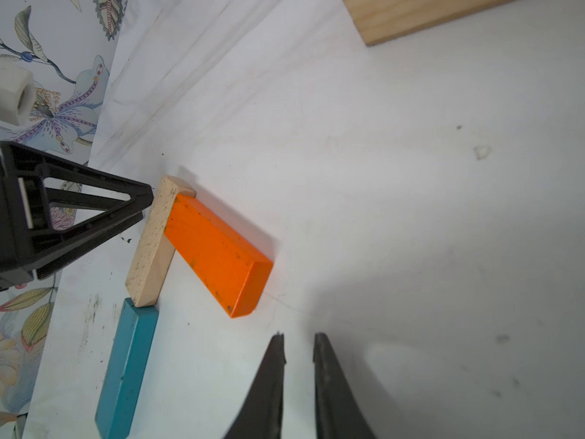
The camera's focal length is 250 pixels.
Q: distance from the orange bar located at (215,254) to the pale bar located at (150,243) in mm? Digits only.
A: 77
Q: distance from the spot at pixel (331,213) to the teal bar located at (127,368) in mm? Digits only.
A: 176
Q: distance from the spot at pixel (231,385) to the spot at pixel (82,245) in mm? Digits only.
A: 144
